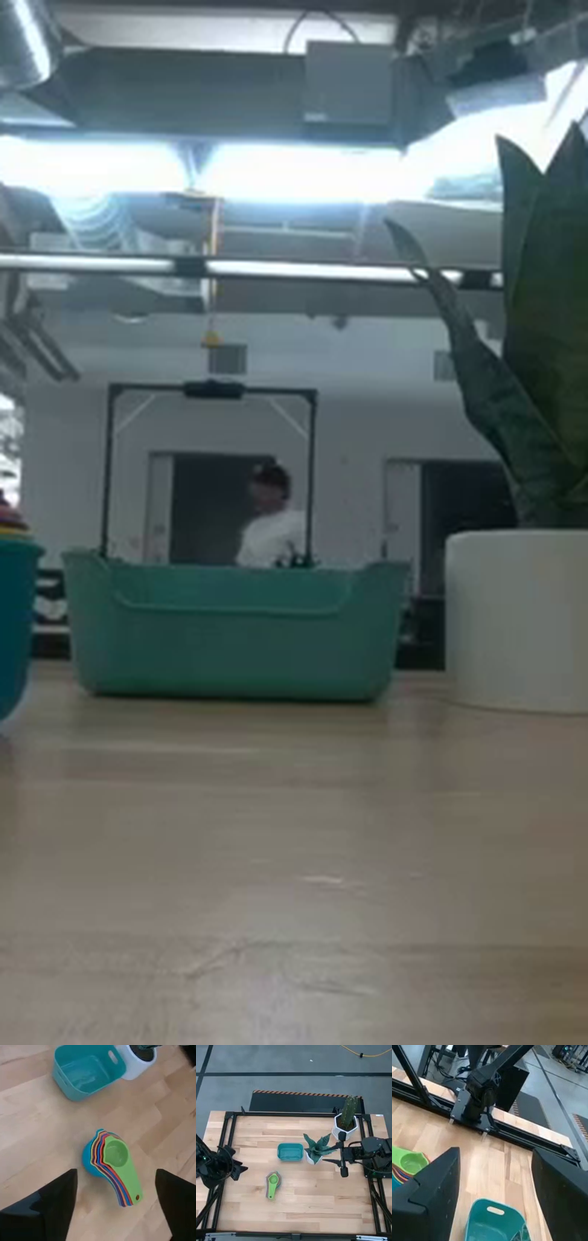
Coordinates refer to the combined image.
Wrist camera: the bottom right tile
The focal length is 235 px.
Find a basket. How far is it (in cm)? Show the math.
Position in the image: (493, 1225)
Endpoints: (466, 1225), (525, 1225)
Apparent size = 525 − 466 = 59 px
Actual size ≈ 10.8 cm
Depth = focal length × actual size / apparent size = 235 × 10.8 / 59 = 43.0 cm
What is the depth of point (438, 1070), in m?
2.518
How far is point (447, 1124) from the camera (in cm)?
65.9
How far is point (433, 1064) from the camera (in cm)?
252.3
